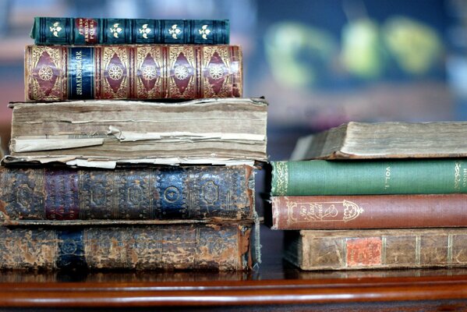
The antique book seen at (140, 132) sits 703 mm from the camera.
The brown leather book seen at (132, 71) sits 711 mm from the camera.
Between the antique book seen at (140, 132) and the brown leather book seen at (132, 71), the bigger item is the antique book.
